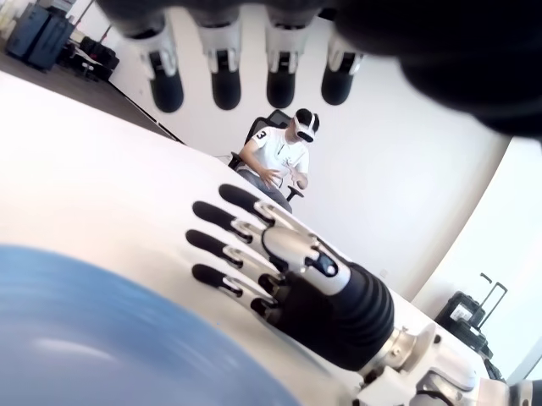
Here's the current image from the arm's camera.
> 0.1 m: is the spot at (233, 292) farther than that from the camera?
Yes.
> What is the distance between the camera and the spot at (264, 314)? (Unit: m)
0.251
> i need the depth for the spot at (213, 285)
(Unit: m)
0.257
> Tell me the distance between the camera and the spot at (244, 228). (Unit: m)
0.238
